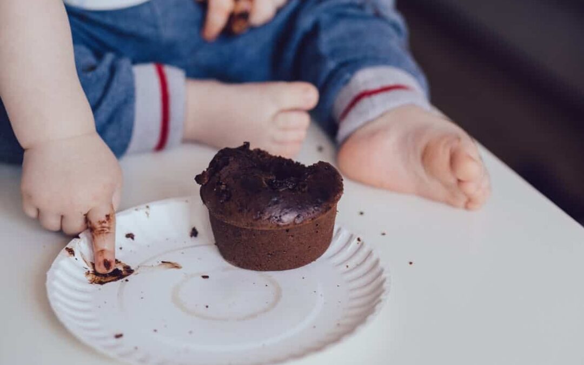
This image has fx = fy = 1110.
Out of the spot at (329, 11) and the white paper plate, which is closer in?

white paper plate

Depth check: is the spot at (210, 60) in front of the spot at (420, 276) from the camera's point of view?

No.

Could you estimate how far the spot at (135, 286) is from the camera, in cm?

58.1

